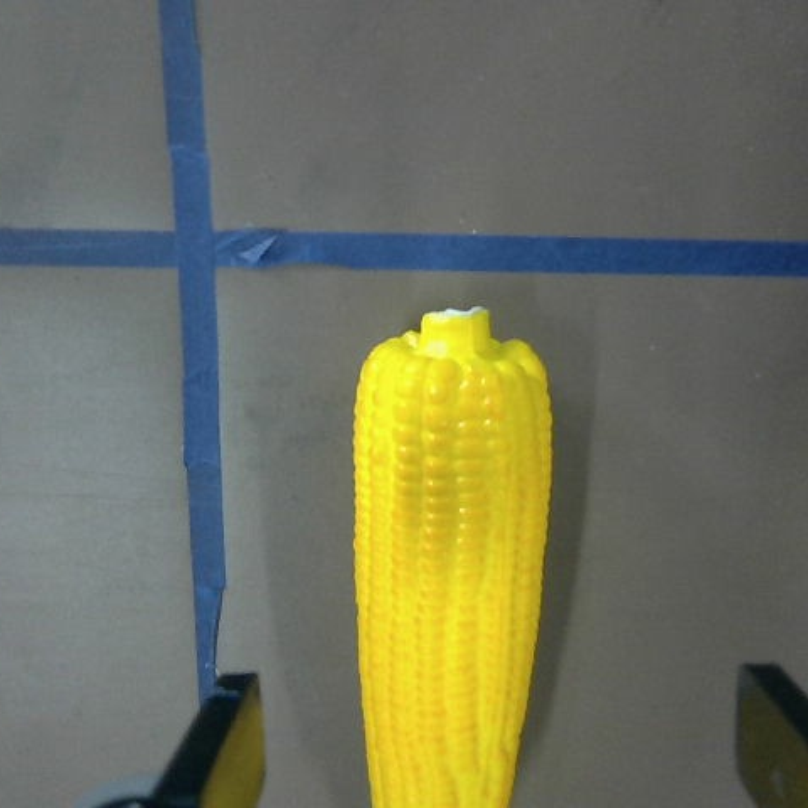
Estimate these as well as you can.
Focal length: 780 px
in-plane offset from the gripper's centerline to the corn at (453, 419) ... left by 0.8 centimetres / up by 5.2 centimetres
the corn at (453, 419) forward distance from tips along the tool axis ... 2.7 centimetres
